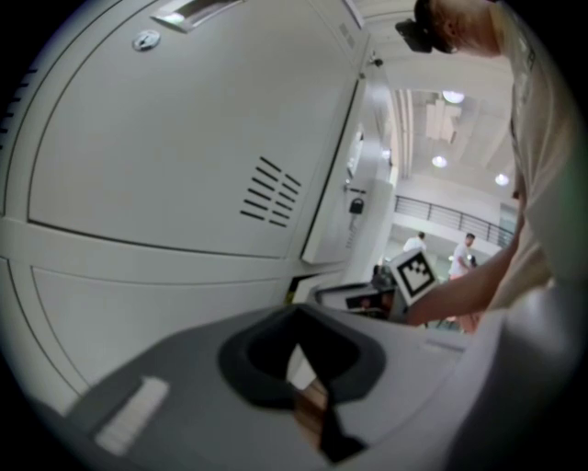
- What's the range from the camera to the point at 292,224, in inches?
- 7.1 inches.
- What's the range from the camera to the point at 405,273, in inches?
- 6.3 inches.
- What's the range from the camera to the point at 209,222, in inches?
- 4.0 inches.
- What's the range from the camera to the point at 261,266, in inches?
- 6.3 inches.
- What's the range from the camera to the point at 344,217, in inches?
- 10.4 inches.
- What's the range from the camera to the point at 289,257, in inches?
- 7.7 inches.
